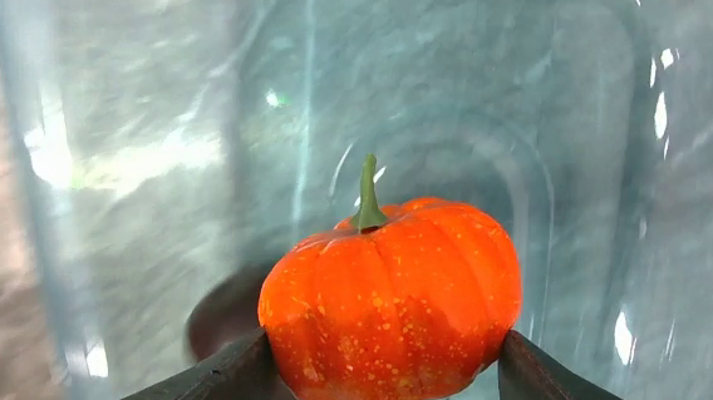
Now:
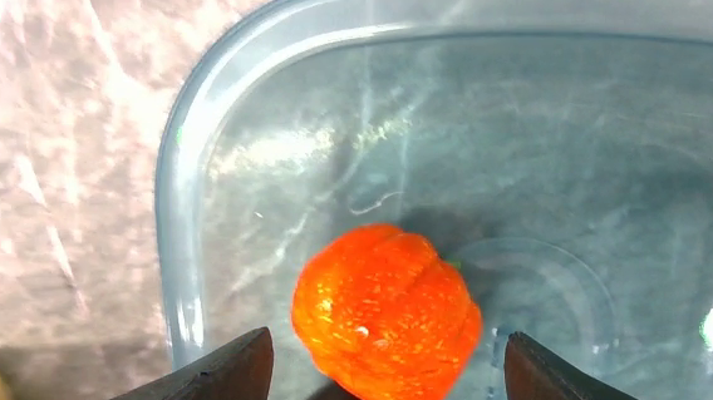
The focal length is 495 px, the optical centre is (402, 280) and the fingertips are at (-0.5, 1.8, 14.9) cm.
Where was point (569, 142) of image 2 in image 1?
out of view
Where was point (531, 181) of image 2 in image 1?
[451, 34]
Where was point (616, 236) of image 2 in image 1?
[542, 91]
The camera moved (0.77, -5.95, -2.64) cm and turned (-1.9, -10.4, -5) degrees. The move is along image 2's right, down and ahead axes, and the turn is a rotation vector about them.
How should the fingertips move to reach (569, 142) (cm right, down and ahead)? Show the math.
In image 1: out of view, so can't triangulate
Depth ≈ 20.6 cm
Right of the camera = (x - centre x) × depth / focal length = (569 - 402) × 20.6 / 495 = 6.9 cm
Down from the camera = (y - centre y) × depth / focal length = (142 - 280) × 20.6 / 495 = -5.7 cm
From the fingertips = (right, down, depth) - fingertips = (6.9, -5.7, 20.6) - (-0.5, 1.8, 14.9) = (7.4, -7.5, 5.7) cm
Would the fingertips close on that exact spot? no
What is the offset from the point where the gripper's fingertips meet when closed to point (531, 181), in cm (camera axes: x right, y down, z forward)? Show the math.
In image 1: (451, 34)
Lens distortion: small
Without the rotation = (451, 34) rotated by (1.9, 10.4, 5) degrees = (570, 12)
Shift in y = 12 - 181 = -169 px
Pixels from centre = 12 - 280 = -268 px
Depth = (focal length × move down - pixels from centre × move ahead) / shift = (495 × (-5.95) - (-268) × (-2.64)) / (-169) = (-2945.25 - 707.52) / (-169) = -3652.77 / (-169) = 21.6 cm
Right of the camera = (x - centre x) × depth / focal length = (531 - 402) × 21.6 / 495 = 5.6 cm
Down from the camera = (y - centre y) × depth / focal length = (181 - 280) × 21.6 / 495 = -4.3 cm
From the fingertips = (right, down, depth) - fingertips = (5.6, -4.3, 21.6) - (-0.5, 1.8, 14.9) = (6.1, -6.1, 6.7) cm
Would the fingertips close on that exact spot? no
